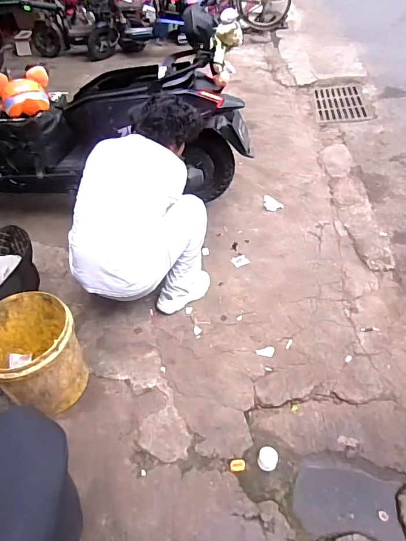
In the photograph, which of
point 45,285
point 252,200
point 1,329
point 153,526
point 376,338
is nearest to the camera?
point 153,526

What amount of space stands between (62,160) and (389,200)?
5.713 ft

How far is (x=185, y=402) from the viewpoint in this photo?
148.8 cm

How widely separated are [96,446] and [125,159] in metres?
1.019

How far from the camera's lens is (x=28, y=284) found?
5.527ft

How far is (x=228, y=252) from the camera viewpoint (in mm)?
2000

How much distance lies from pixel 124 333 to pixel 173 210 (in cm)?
54.7

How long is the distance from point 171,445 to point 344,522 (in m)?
0.569

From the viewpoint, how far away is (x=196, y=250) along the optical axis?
1727 millimetres

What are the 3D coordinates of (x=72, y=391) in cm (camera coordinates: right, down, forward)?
(-46.2, 42.6, 146.2)

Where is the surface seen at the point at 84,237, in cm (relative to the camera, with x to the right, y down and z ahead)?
(-45.4, -13.0, 155.4)

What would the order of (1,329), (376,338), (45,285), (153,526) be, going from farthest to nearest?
1. (45,285)
2. (376,338)
3. (1,329)
4. (153,526)

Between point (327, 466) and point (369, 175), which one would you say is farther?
point (369, 175)

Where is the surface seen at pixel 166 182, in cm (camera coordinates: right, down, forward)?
(-14.0, -34.2, 156.5)

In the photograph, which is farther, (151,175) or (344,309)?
(344,309)

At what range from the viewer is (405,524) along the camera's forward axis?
1.223 m

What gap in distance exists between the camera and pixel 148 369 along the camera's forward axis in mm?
1583

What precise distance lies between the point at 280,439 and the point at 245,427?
0.124 metres

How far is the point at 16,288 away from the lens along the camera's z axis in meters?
1.626

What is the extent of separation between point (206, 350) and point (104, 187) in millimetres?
747

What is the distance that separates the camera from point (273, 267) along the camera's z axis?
76.48 inches

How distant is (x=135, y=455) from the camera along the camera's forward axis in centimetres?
138.0

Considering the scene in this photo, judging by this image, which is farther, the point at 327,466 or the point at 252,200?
the point at 252,200
